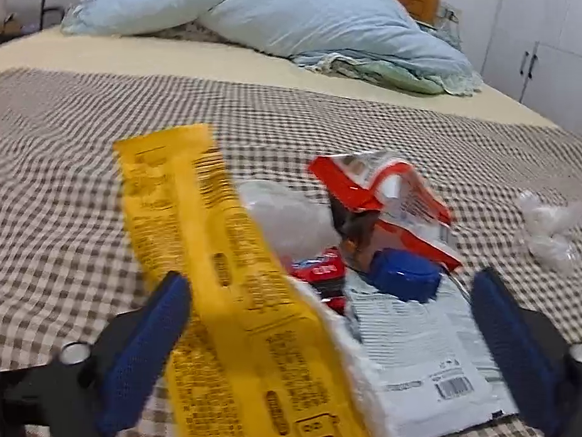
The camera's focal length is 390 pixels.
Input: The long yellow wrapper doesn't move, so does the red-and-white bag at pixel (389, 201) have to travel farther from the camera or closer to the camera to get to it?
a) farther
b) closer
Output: b
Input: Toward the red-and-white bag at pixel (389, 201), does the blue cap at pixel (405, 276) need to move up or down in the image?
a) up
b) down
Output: a
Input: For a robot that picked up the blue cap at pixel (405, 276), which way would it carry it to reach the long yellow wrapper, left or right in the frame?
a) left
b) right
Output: a
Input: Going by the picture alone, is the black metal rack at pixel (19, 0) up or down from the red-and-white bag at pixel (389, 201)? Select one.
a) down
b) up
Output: b
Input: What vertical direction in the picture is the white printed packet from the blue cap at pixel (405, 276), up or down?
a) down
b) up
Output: a
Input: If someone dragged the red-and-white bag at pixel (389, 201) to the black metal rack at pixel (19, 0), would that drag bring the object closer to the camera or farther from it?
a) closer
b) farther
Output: b
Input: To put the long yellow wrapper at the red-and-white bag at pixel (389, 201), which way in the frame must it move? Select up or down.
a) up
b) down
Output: a
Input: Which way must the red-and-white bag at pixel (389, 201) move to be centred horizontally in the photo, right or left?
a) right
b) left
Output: b
